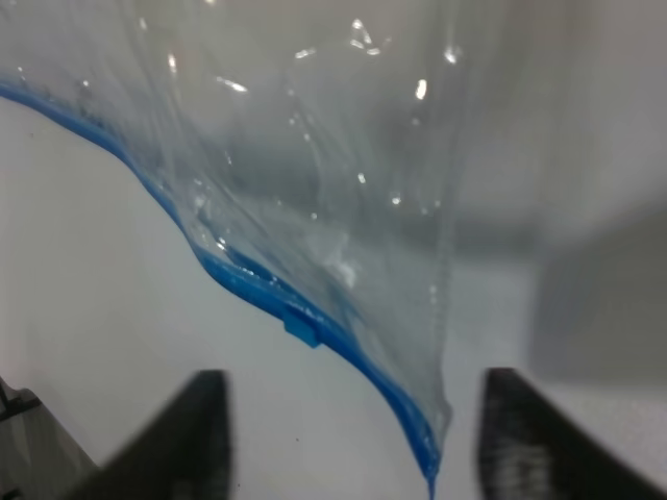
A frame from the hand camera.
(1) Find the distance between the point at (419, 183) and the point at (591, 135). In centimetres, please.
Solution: It's about 3.9 centimetres.
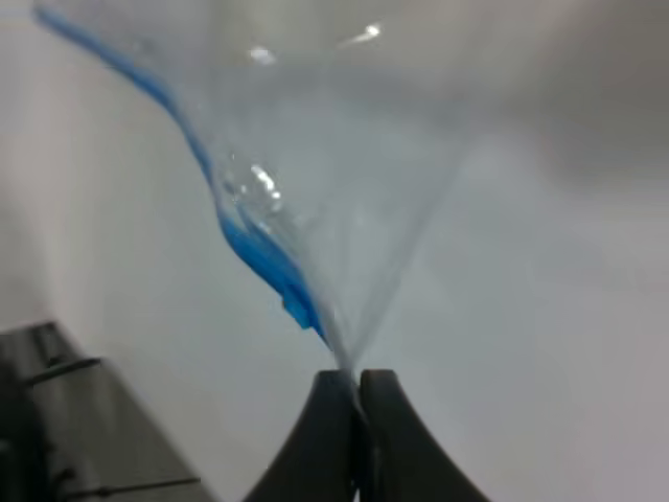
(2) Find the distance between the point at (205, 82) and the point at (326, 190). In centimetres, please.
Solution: It's about 7.2 centimetres.
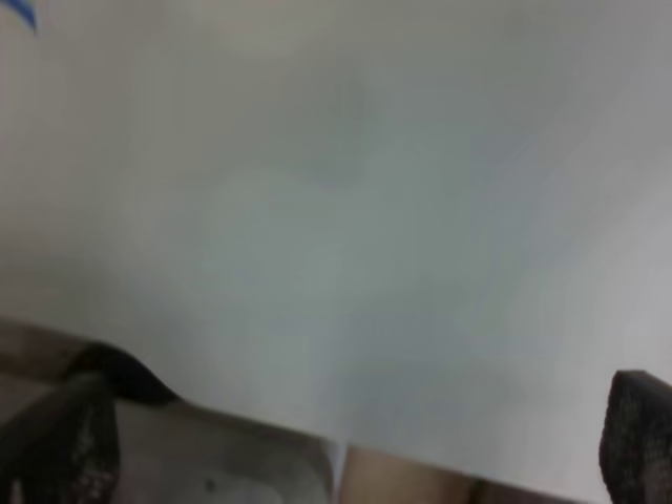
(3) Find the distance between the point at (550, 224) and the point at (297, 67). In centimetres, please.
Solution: It's about 14.7 centimetres.
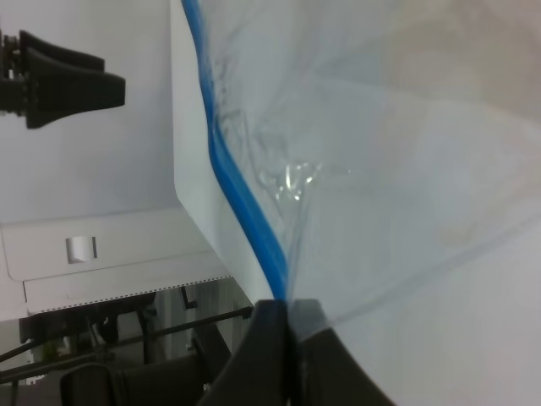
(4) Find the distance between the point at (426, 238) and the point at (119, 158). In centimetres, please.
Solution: It's about 64.8 centimetres.
